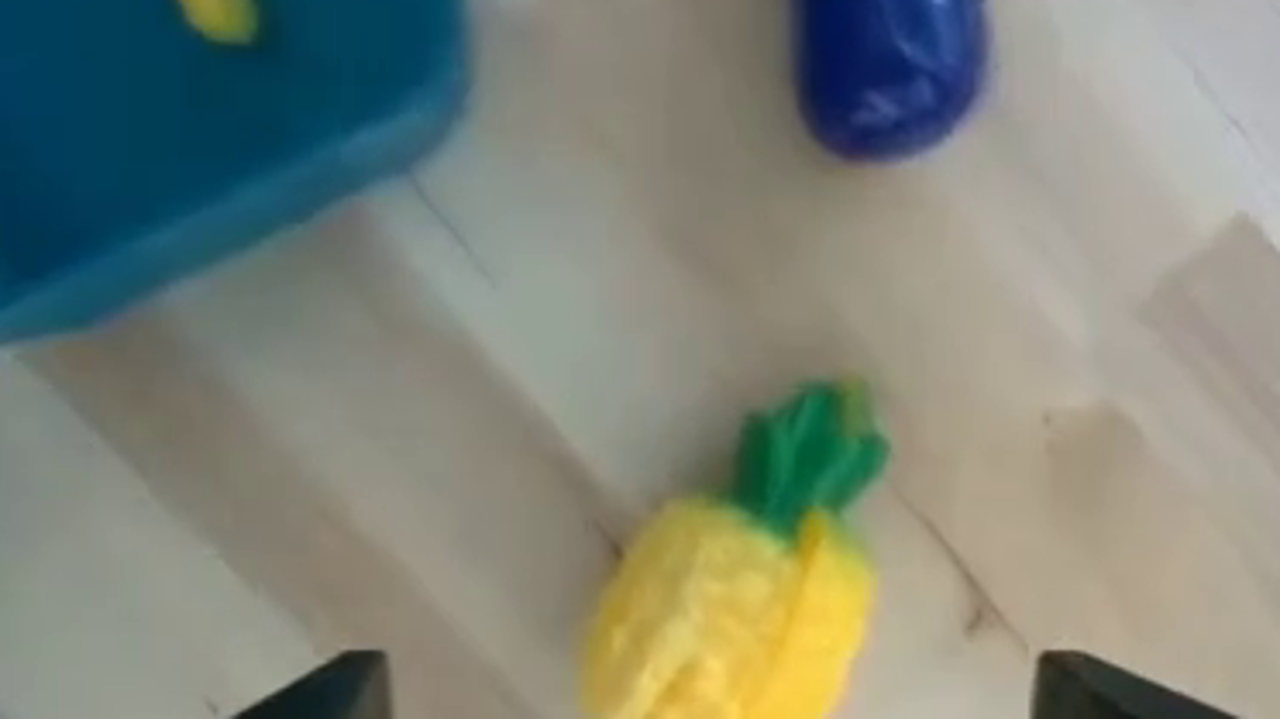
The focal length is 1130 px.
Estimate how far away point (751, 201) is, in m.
0.23
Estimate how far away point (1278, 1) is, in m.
0.22
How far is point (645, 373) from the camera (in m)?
0.23
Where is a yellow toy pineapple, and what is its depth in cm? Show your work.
Position in the image: (738, 596)
Edge pixels: (651, 524), (860, 629)
Size in pixels = √((860 - 651)² + (629 - 524)²) = 234 px
Actual size ≈ 4.3 cm
Depth = focal length × actual size / size in pixels = 1130 × 4.3 / 234 = 20.8 cm
